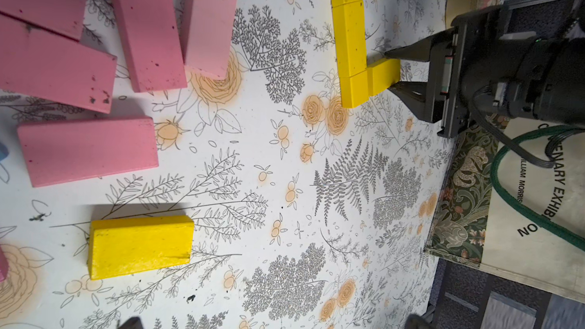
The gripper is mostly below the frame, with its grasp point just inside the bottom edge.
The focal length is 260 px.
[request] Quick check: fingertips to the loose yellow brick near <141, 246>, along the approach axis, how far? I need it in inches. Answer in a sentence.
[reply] Measured along the approach axis, the fingertips are short of the loose yellow brick near <141, 246> by 2.7 inches.
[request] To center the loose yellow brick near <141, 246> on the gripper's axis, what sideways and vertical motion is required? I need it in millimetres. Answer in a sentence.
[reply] In the gripper's own frame, pointing the fingers straight at the loose yellow brick near <141, 246> calls for a shift of 81 millimetres left and 23 millimetres down.
